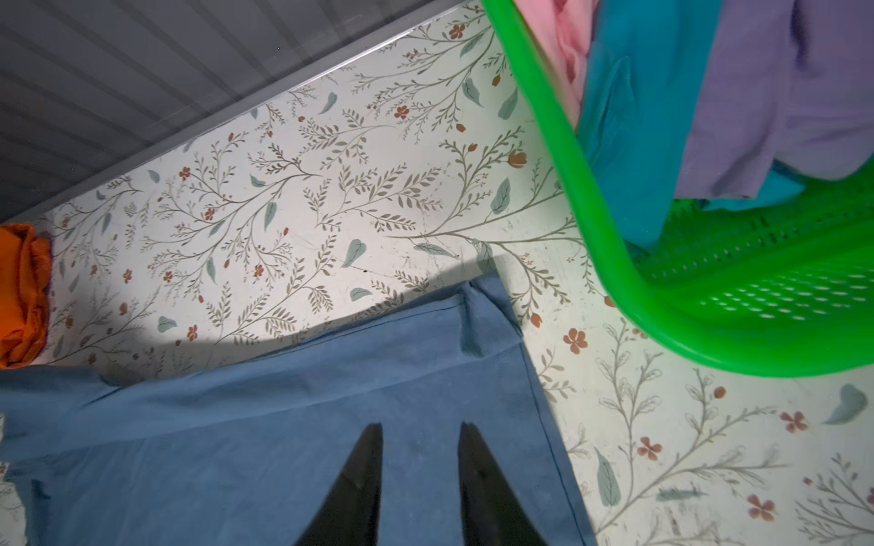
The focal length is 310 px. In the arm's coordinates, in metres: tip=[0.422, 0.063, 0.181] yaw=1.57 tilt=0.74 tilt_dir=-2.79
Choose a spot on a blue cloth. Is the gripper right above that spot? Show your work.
Blue cloth: at (653, 38)
Spot straight below the gripper: (480, 377)
Error right in the picture ≈ 0.119 m
Error up in the picture ≈ 0.186 m
Picture right, in the arm's axes = (cos(yaw), sin(yaw)) = (cos(1.57), sin(1.57)) = (0.001, 1.000)
Picture up, in the arm's axes = (-sin(yaw), cos(yaw)) = (-1.000, 0.001)
Move = error right × picture right + error up × picture up = 0.119 × (0.001, 1.000) + 0.186 × (-1.000, 0.001) = (-0.186, 0.119) m
Goal = tip + move = (0.422, 0.063) + (-0.186, 0.119) = (0.236, 0.182) m
Distance to move = √((-0.186)² + 0.119²) = 0.221 m
Lined up (within 0.02 m)? 0.221 ≥ 0.02, so no
